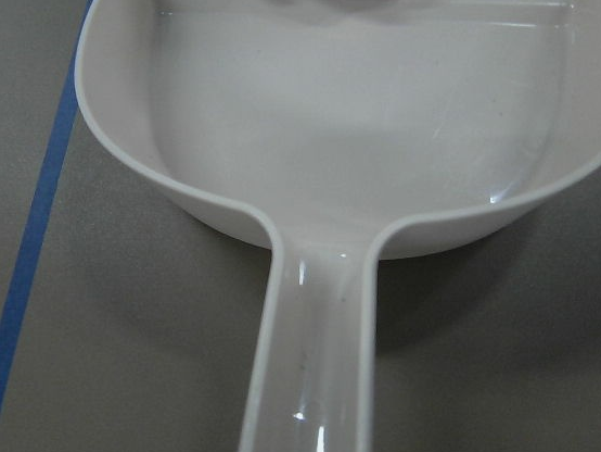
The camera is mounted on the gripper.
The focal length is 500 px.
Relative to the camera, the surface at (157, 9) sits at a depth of 269 millimetres.
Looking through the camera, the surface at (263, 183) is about 227 millimetres away.
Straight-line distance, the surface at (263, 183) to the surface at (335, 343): 106 millimetres.
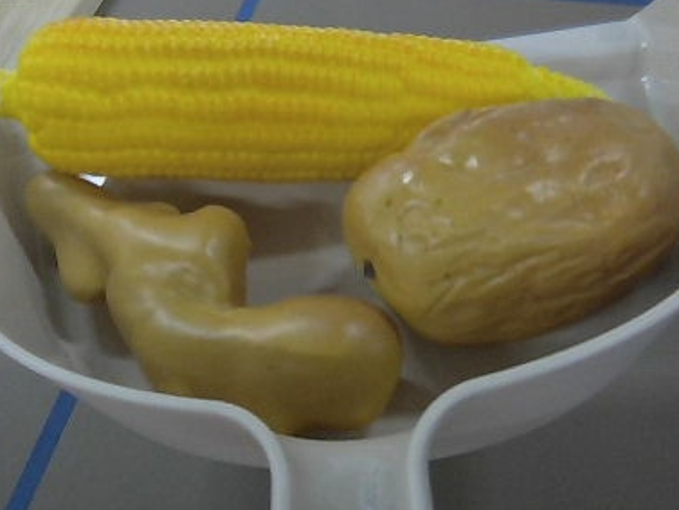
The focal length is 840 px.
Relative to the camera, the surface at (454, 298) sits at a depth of 195 millimetres.
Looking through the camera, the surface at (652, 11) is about 250 millimetres away.
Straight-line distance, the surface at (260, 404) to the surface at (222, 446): 20 millimetres.
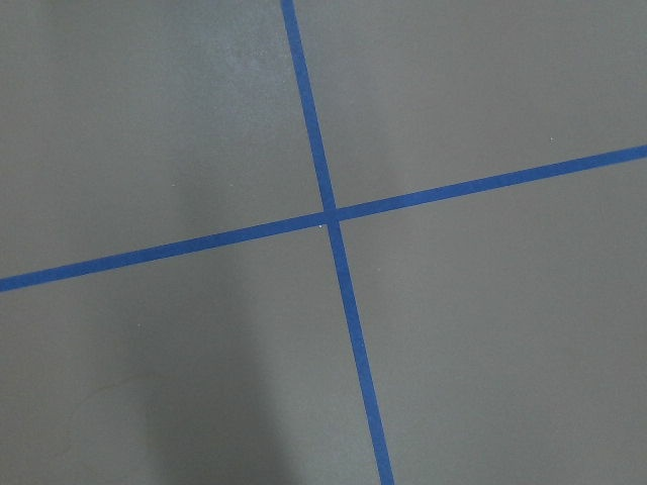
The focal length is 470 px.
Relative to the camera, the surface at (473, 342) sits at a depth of 360 millimetres.
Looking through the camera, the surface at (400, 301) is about 361 millimetres away.
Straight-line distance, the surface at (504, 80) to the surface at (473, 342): 208 millimetres.
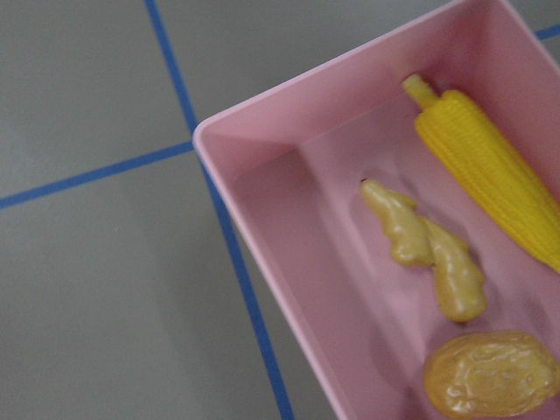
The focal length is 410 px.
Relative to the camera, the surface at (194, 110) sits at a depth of 376 millimetres.
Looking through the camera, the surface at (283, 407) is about 319 millimetres away.
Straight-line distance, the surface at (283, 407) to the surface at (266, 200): 167 millimetres.
